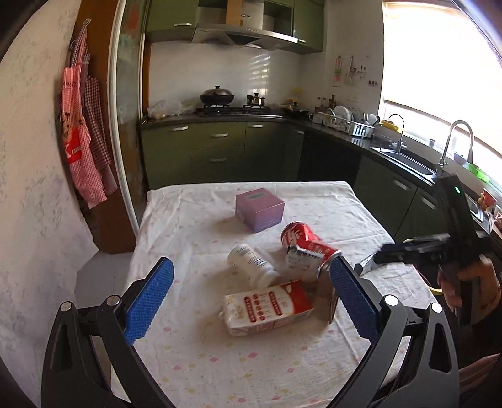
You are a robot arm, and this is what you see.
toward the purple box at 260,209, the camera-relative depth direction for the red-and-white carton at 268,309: farther
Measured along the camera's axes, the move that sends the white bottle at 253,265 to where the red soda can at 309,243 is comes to 0.090 metres to the right, 0.027 metres up and 0.019 metres forward.
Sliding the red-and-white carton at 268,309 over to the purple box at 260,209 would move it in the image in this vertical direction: up.
